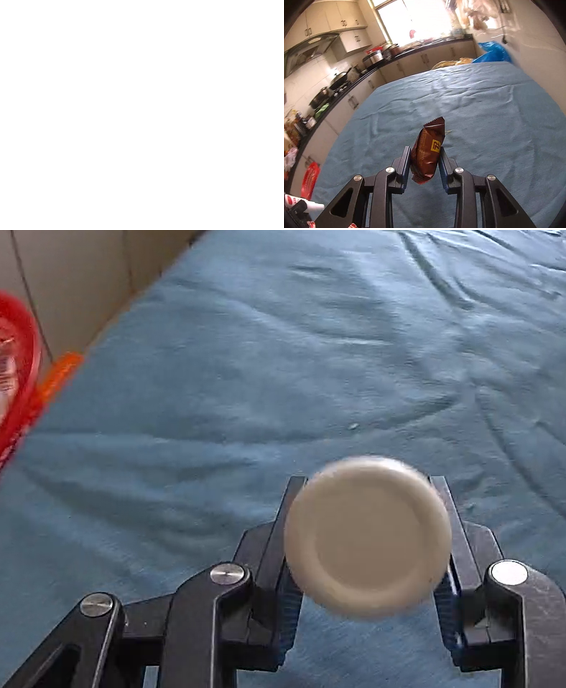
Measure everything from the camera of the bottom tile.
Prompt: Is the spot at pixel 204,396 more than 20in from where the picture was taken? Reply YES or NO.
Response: NO

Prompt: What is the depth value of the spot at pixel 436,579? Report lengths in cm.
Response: In this image, the depth of the spot at pixel 436,579 is roughly 7cm.

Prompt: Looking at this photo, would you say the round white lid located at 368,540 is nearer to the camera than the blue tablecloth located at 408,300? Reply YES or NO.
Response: YES

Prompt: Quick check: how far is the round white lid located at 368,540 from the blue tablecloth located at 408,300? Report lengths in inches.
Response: The Euclidean distance from the round white lid located at 368,540 to the blue tablecloth located at 408,300 measures 10in.

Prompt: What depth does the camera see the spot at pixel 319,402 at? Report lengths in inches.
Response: The spot at pixel 319,402 has a depth from the camera of 9in.

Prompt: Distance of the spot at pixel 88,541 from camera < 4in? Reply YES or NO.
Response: NO

